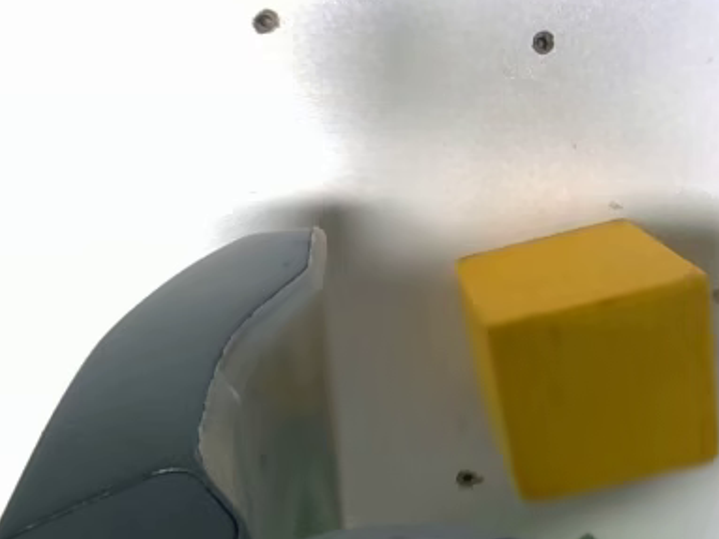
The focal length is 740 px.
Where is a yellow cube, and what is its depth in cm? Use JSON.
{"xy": [590, 357], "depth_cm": 13.2}
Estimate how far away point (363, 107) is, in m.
0.16
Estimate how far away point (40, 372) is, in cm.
17.9
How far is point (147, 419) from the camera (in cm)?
8.2
